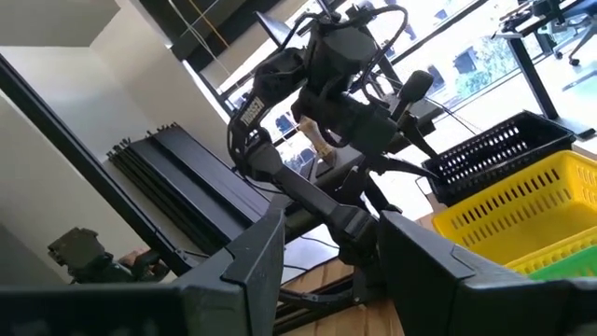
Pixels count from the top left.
Which sits further from the lens, pixel (241, 222) or pixel (118, 163)? Reply in plain English.
Between pixel (118, 163) and pixel (241, 222), the greater distance from the camera belongs to pixel (241, 222).
Determine whether pixel (27, 228) is positioned farther from the camera than pixel (203, 197).
No.
Please report the distance between the lens and pixel (330, 290). In metres, please. Reply in plain English.
Pixel (330, 290) appears at a camera distance of 0.69 metres.
How far back from the lens is pixel (50, 66) (metres)? Reply in plain English.
Seen from the camera, pixel (50, 66) lies at a depth of 2.67 metres.
1 metre — is pixel (104, 154) closer than that to the camera?
No.
What distance separates pixel (50, 66) from pixel (241, 222) (metres)? Reply in plain English.
The Euclidean distance from pixel (50, 66) to pixel (241, 222) measures 2.21 metres.
